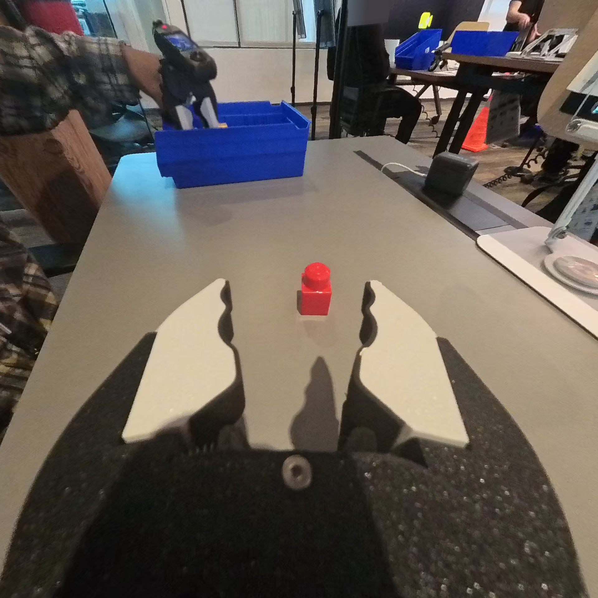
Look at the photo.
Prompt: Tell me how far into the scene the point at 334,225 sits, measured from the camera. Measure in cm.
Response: 42.5cm

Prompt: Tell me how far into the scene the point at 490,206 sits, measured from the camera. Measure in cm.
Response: 48.4cm

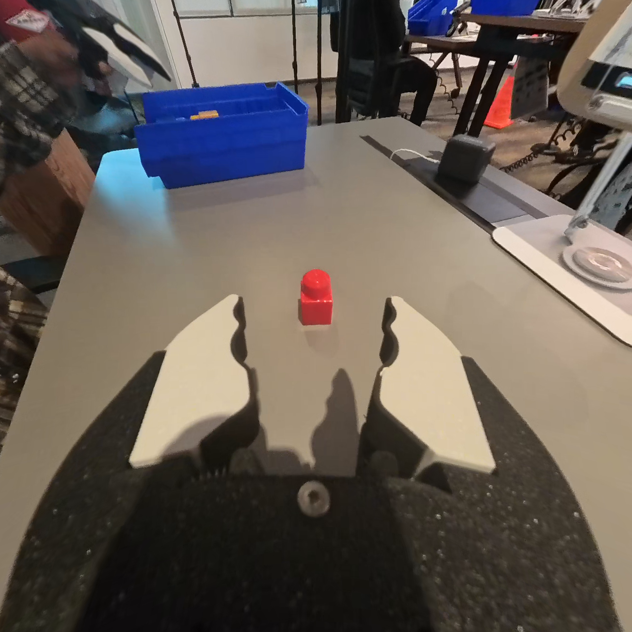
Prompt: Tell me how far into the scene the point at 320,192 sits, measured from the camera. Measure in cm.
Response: 47.5cm

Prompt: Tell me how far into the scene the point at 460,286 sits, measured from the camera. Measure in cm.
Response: 32.5cm

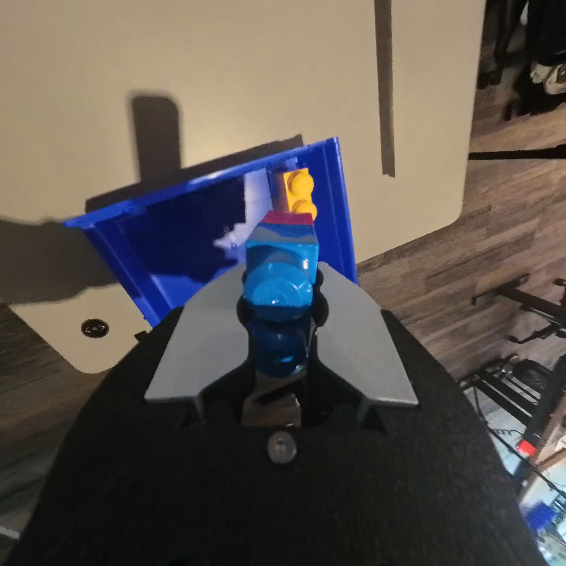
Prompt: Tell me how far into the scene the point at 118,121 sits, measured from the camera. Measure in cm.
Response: 26.9cm

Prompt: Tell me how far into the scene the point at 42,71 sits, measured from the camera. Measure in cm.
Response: 23.7cm

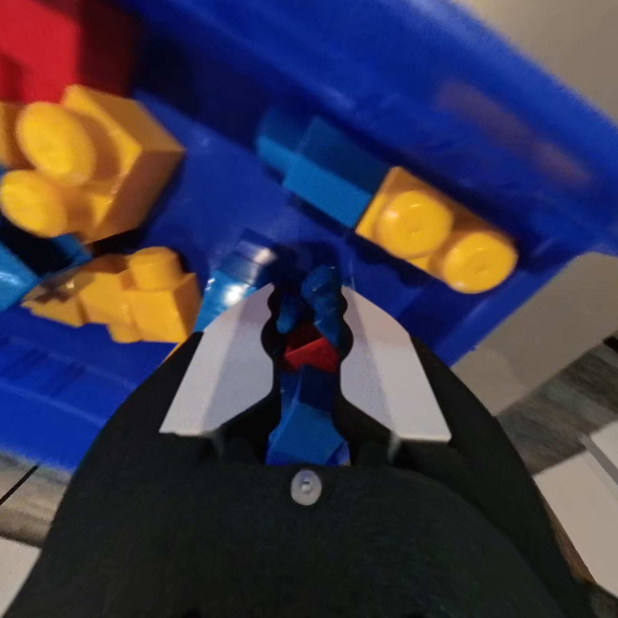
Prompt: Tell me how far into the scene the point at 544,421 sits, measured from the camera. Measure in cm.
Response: 124.9cm

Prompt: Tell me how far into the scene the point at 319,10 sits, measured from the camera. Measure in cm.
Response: 5.2cm

